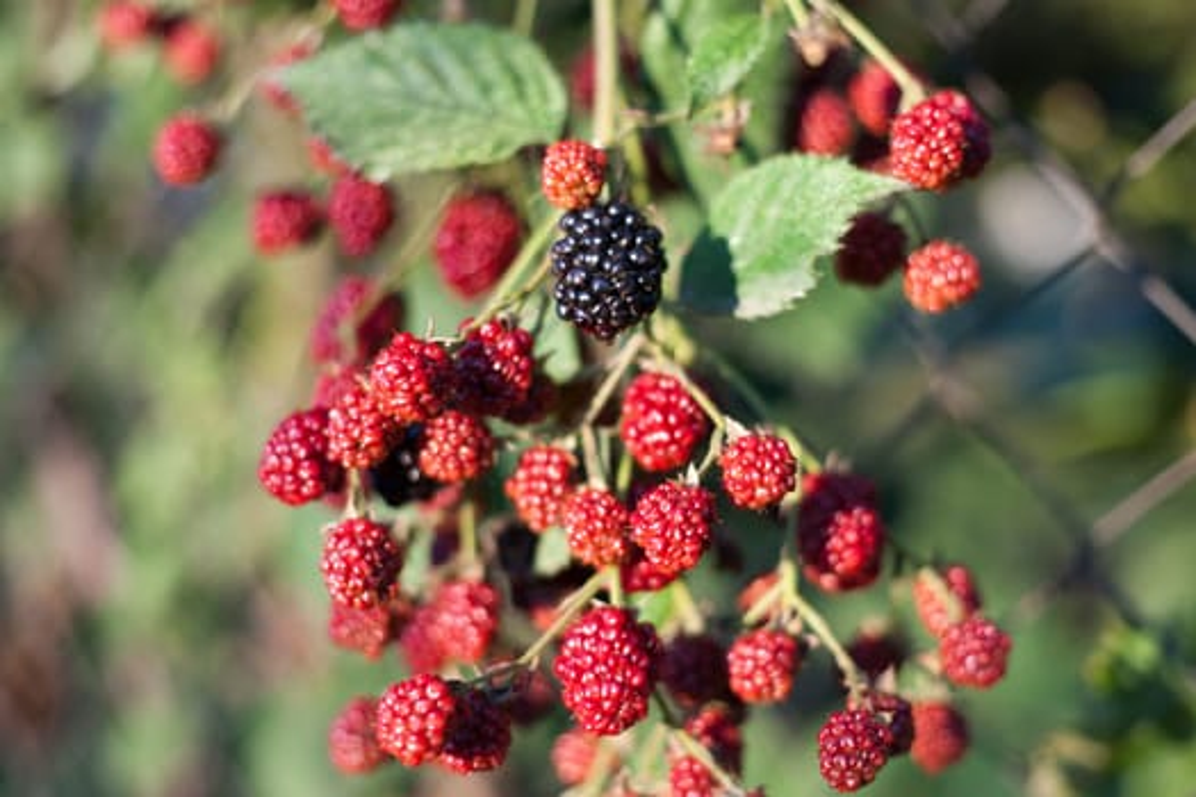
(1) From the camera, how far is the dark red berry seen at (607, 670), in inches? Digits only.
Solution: 11.7
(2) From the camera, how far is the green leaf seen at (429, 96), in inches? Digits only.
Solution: 14.3
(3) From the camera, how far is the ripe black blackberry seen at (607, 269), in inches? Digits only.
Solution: 11.9
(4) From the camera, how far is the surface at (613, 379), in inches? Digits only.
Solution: 12.7
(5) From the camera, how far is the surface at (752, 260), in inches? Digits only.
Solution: 13.0
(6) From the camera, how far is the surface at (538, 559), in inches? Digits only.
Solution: 13.5
